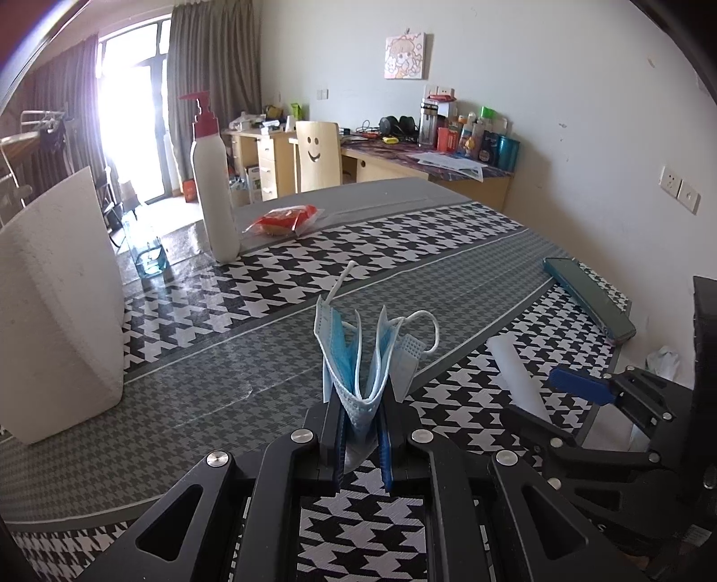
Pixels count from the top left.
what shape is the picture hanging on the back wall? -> roughly square
Can you tell how far the red packet at (285, 219) is from the camera? -> approximately 321 millimeters
So how far away from us is the white pump bottle at (213, 193) in this picture? -> approximately 232 millimeters
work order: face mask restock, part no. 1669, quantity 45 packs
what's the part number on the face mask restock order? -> 1669
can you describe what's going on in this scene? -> a black gripper is holding a crumpled blue and white face mask above a table with a black, white and grey patterned cover. a few things sit on the table, including a pump bottle, a red packet and a phone-like object. behind it there's a cluttered wooden desk against a pale wall, with curtains and a bright glass door on the left.
